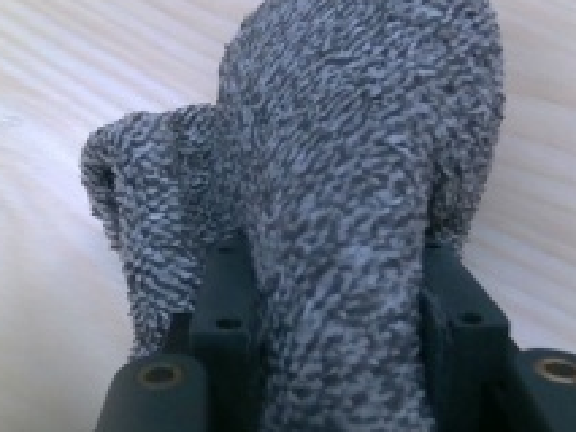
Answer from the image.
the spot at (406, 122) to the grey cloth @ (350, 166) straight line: 11 mm
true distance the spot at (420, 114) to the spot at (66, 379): 100 mm
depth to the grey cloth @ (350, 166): 85 mm
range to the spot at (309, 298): 79 mm
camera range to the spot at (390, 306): 78 mm
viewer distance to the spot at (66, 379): 134 mm
